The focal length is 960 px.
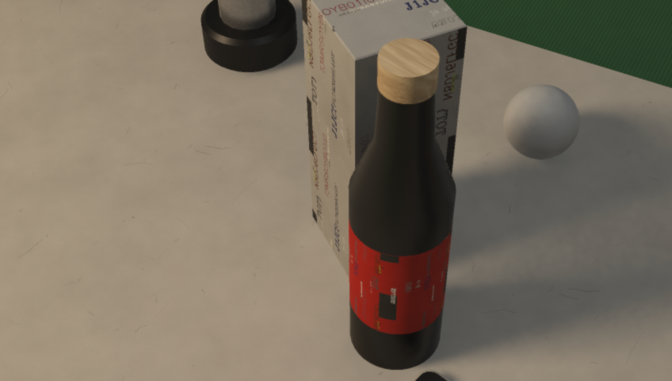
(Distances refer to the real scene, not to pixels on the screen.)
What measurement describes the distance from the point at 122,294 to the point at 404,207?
246 mm

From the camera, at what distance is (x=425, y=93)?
467mm

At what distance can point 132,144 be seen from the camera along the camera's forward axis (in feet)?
2.499

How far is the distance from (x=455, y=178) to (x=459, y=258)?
0.078m

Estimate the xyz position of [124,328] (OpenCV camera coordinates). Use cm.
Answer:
(-14.1, 9.2, 64.1)

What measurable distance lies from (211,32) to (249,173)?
14.1cm

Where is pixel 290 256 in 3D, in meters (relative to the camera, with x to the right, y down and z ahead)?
(-0.032, 0.047, 0.680)

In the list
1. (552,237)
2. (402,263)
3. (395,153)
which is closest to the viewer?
(395,153)

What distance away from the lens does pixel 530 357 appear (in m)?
0.620

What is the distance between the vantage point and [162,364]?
621 millimetres

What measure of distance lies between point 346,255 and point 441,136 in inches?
4.55

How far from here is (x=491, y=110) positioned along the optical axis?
0.782 m

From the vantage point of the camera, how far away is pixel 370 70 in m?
0.523

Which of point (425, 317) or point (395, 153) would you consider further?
point (425, 317)

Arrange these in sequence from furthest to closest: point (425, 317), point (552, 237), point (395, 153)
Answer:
point (552, 237)
point (425, 317)
point (395, 153)

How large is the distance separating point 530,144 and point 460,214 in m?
0.075

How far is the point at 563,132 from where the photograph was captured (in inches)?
27.78

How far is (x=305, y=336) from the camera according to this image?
634mm

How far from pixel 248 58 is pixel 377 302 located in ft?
1.019

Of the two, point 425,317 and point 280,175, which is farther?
point 280,175

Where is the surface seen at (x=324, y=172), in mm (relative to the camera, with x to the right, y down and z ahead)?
(-8, -12, 638)

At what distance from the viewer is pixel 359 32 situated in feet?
1.733
